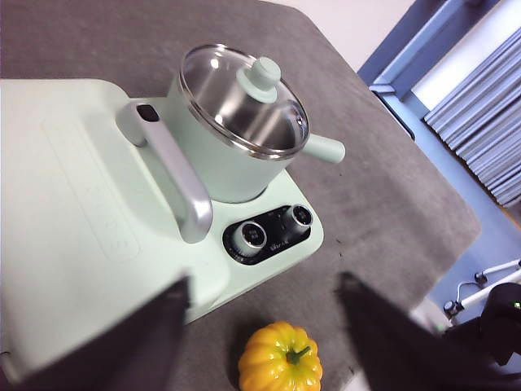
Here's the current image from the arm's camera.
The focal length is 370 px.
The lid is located 29 cm from the end effector's fingertips.
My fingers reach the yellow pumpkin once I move 1 cm right, 19 cm down and 16 cm forward.
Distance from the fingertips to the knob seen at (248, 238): 25 cm.
